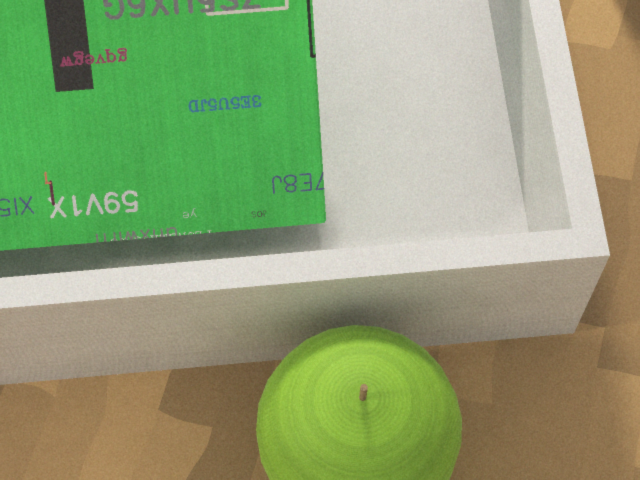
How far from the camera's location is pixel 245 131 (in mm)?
547

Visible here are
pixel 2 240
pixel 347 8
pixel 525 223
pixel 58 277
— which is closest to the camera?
pixel 58 277

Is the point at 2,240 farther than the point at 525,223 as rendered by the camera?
No

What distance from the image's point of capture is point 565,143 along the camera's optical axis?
21.44 inches

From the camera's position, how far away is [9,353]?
0.553 metres

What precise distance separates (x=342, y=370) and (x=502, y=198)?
0.444ft

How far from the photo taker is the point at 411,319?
56.3 cm

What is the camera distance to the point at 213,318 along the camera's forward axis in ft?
1.778

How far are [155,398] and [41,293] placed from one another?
0.272 ft

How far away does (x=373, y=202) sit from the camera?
614 millimetres

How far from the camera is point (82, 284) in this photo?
51.8cm

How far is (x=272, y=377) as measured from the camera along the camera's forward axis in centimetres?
53.4

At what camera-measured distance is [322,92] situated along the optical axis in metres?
0.635

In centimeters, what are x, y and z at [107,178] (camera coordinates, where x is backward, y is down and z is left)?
(-54.8, -2.2, 7.8)

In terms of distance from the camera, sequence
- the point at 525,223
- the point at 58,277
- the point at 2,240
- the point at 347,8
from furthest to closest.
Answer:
the point at 347,8 > the point at 525,223 > the point at 2,240 > the point at 58,277

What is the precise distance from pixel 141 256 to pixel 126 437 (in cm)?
7.4

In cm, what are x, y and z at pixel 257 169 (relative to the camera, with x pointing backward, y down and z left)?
(-55.2, -2.6, 2.3)

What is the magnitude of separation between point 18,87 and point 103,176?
4.4 centimetres

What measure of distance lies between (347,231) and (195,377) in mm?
86

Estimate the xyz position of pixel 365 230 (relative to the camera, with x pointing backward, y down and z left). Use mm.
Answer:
(-608, -4, -18)

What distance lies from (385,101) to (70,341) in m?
0.175

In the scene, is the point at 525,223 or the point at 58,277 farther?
the point at 525,223
